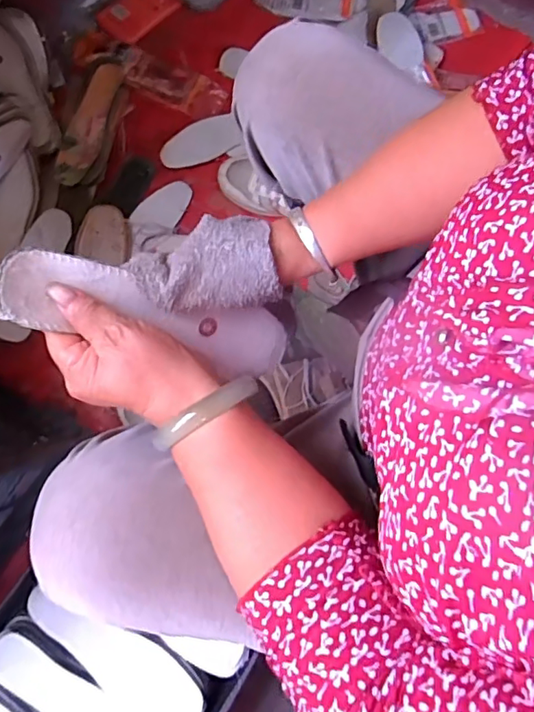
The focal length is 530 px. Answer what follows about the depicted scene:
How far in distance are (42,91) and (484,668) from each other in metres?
0.915

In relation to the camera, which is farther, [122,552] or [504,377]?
[122,552]

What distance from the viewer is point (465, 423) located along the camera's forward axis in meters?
0.275

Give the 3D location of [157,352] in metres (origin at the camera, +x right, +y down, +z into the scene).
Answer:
(-0.068, -0.005, 0.332)

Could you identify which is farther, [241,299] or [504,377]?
[241,299]

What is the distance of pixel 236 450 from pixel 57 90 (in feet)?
2.762

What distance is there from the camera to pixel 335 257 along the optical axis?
38.1 cm

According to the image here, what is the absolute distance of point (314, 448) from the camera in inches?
18.55

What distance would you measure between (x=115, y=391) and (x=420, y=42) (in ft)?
2.788

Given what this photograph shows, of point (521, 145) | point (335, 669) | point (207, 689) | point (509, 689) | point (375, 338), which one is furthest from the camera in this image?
point (207, 689)

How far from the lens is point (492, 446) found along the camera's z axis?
0.847 ft

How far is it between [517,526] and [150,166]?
31.24 inches

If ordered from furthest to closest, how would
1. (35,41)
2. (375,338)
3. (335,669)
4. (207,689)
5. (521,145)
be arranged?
(35,41)
(207,689)
(375,338)
(521,145)
(335,669)

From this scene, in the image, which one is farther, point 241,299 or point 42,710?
point 42,710

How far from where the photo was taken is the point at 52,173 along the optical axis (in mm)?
846

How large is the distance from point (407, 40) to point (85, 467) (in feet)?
2.806

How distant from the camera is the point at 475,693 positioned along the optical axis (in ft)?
0.860

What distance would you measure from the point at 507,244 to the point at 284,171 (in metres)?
0.248

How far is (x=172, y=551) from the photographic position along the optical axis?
367 millimetres

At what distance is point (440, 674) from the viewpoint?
28.2cm

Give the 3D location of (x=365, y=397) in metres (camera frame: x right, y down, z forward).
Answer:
(0.076, 0.028, 0.417)

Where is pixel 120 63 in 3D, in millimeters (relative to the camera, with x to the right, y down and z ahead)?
(-254, -507, 854)

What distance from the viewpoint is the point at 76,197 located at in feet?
2.729
